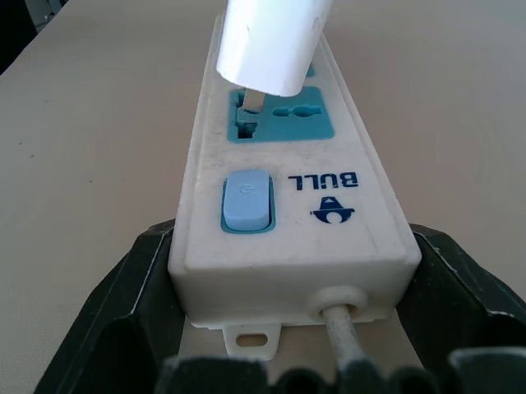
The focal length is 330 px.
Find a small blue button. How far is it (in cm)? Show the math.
Location: (247, 200)
Edges: (224, 200), (269, 200)
Size in pixels = 269 − 224 = 45 px
Real size ≈ 1.1 cm
Distance = focal length × real size ÷ size in pixels = 330 × 1.1 ÷ 45 = 8.1 cm
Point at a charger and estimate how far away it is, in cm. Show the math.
Location: (271, 41)
Edges: (223, 33), (314, 50)
Size in pixels = √((314 − 223)² + (50 − 33)²) = 93 px
Real size ≈ 2.3 cm
Distance = focal length × real size ÷ size in pixels = 330 × 2.3 ÷ 93 = 8.2 cm
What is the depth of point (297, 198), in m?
0.081
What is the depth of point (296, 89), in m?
0.090
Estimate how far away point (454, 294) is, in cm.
6.3
